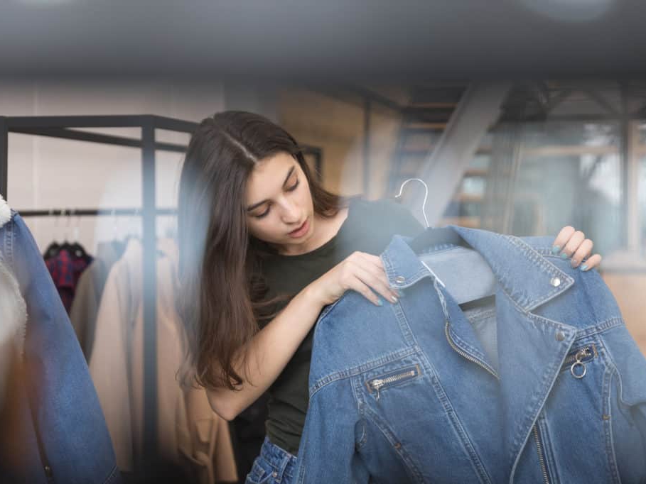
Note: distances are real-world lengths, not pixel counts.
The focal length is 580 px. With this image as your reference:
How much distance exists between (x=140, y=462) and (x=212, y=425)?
0.82 ft

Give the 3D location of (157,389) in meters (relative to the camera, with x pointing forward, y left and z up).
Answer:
(1.55, 0.45, -0.40)

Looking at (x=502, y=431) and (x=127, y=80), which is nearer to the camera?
(x=127, y=80)

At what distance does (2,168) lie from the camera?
1.04 m

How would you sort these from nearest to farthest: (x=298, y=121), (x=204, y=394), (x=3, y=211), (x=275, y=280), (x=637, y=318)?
(x=3, y=211)
(x=275, y=280)
(x=204, y=394)
(x=298, y=121)
(x=637, y=318)

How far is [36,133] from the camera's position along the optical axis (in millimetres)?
1280

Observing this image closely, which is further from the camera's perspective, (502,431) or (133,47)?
(502,431)

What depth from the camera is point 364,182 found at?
245cm

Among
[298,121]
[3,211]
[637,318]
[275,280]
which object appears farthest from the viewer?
[637,318]

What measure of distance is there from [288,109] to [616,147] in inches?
53.4

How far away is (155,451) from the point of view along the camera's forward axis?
4.75 ft

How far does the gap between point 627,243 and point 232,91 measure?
2.19 metres

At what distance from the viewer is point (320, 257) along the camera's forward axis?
1111 millimetres

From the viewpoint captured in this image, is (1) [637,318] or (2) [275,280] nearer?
(2) [275,280]

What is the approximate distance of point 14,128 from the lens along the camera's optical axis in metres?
1.19

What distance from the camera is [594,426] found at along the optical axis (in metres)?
0.79

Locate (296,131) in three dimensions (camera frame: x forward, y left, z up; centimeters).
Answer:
(231, 11, 44)

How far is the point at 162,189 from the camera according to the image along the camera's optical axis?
100 inches

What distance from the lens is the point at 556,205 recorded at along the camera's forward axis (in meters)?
2.44

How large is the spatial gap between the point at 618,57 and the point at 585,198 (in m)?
2.07

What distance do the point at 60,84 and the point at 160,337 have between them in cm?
118

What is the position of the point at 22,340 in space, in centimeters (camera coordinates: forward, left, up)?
(85, 45, -15)

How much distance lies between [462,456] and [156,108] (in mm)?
894
